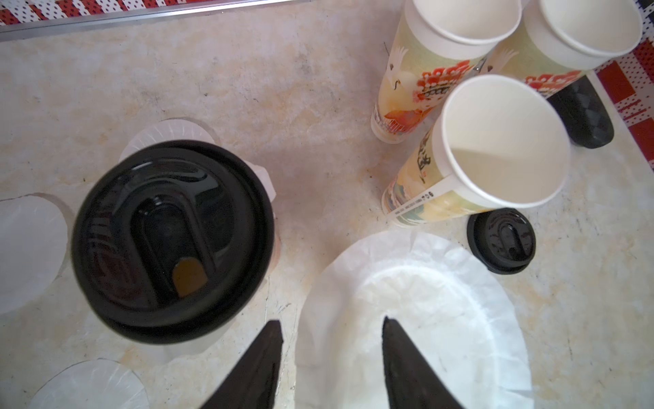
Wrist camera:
fingers -> the black lid @ 170,240: lateral, vertical, depth? Use centimeters. Left by 6.8cm, up by 3.0cm, forward by 1.8cm.
